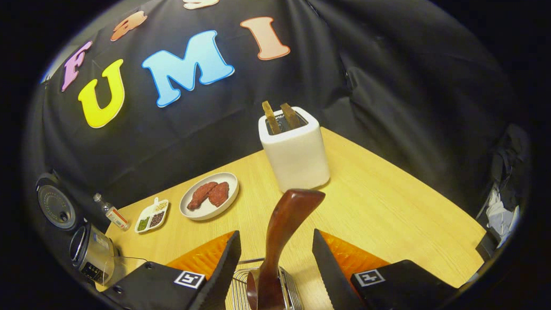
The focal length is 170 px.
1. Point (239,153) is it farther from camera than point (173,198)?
Yes
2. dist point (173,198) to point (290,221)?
0.605 m
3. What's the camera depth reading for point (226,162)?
0.800 m
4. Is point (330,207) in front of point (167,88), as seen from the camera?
Yes
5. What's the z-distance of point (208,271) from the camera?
0.076 m
